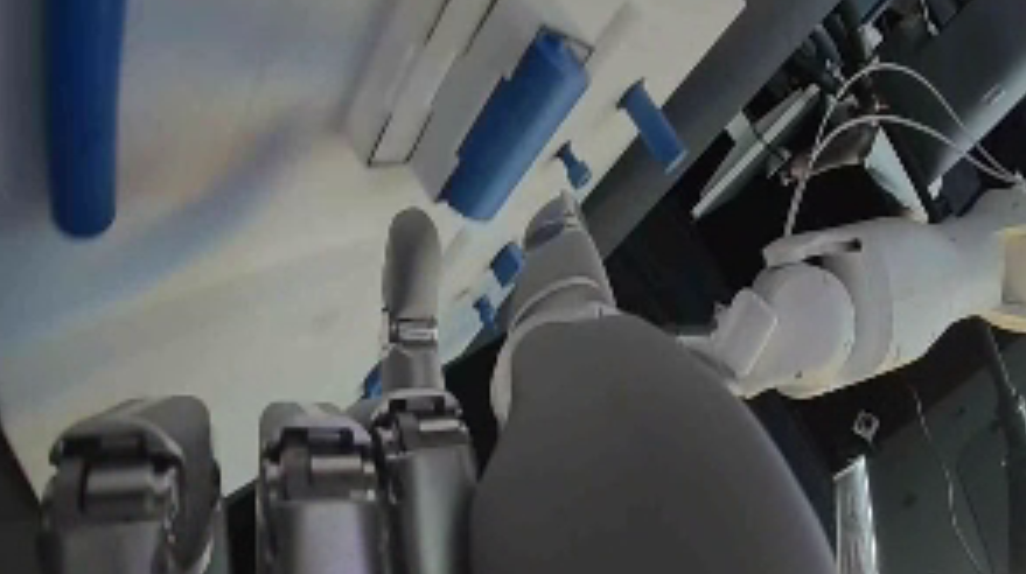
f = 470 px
I'd like to know the width of the cylinder at [516, 124].
0.9 inches
Before I go further, how long is the cylinder at [516, 124]?
2.4 inches
what is distance of the cylinder at [516, 124] to the camera
5.6 inches
